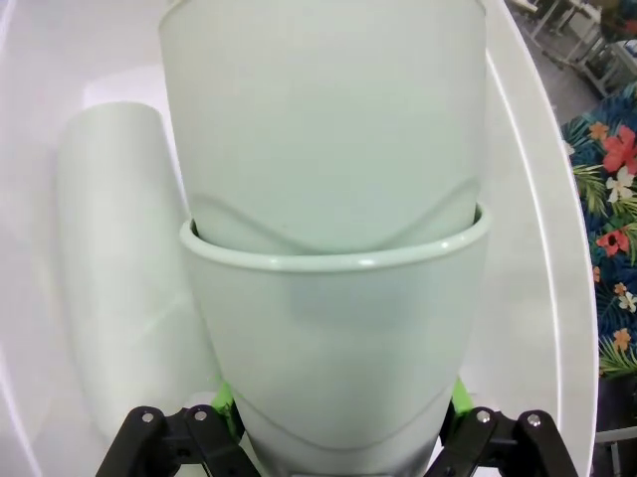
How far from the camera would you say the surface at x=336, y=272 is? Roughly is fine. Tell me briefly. Roughly 6 centimeters from the viewpoint.
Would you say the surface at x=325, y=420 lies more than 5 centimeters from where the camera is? yes
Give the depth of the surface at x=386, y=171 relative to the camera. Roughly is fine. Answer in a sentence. The camera is 5 centimeters from the surface at x=386, y=171.
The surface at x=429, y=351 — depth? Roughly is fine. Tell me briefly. About 7 centimeters.
